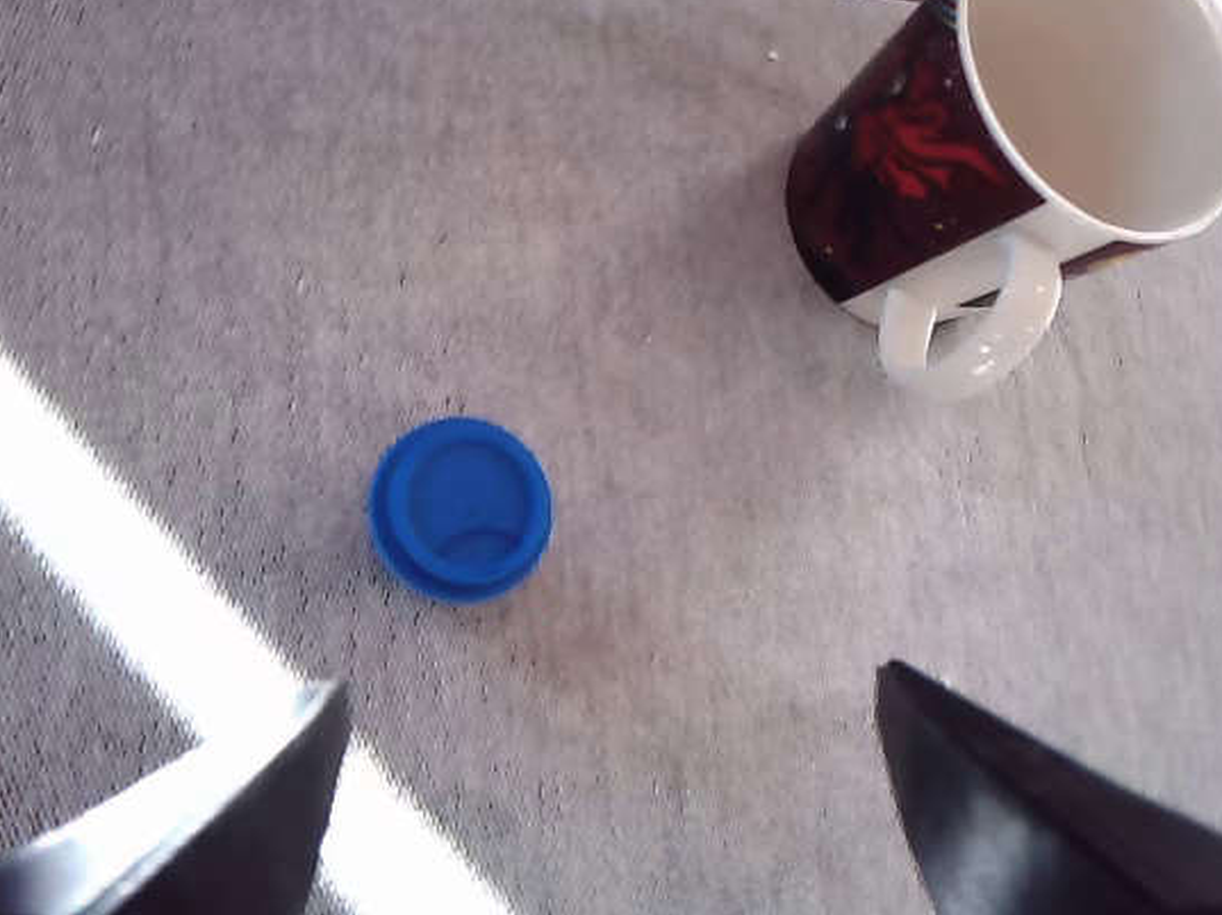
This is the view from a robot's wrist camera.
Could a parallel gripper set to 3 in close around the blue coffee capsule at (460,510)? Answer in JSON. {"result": true}
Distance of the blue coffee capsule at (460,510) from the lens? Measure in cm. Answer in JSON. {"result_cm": 20.2}
